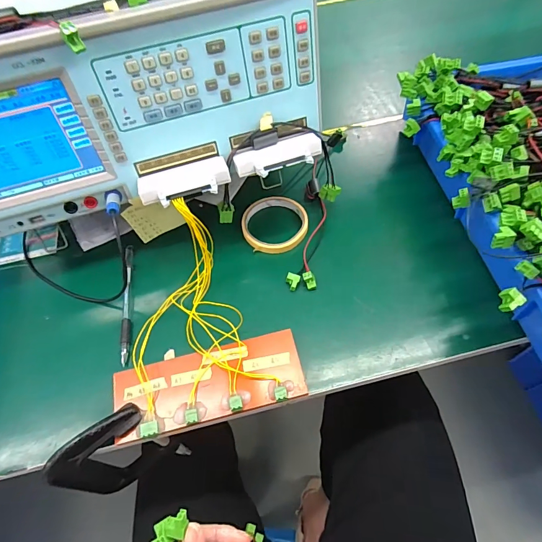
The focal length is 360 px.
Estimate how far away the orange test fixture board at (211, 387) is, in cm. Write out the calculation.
Opposite edges: (113, 410), (300, 362)
True size across the line of sight ≈ 20.1 cm
Apparent size = √((300 − 113)² + (410 − 362)²) = 193 px
Depth = focal length × true size ÷ apparent size = 360 × 20.1 ÷ 193 = 37.5 cm
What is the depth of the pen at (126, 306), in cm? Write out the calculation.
Opposite edges: (127, 246), (125, 366)
True size across the line of sight ≈ 14.6 cm
Apparent size = √((127 − 125)² + (366 − 246)²) = 120 px
Depth = focal length × true size ÷ apparent size = 360 × 14.6 ÷ 120 = 43.8 cm
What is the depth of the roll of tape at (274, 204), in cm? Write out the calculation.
Opposite edges: (241, 225), (308, 225)
True size across the line of sight ≈ 9.1 cm
Apparent size = 308 − 241 = 67 px
Depth = focal length × true size ÷ apparent size = 360 × 9.1 ÷ 67 = 48.9 cm
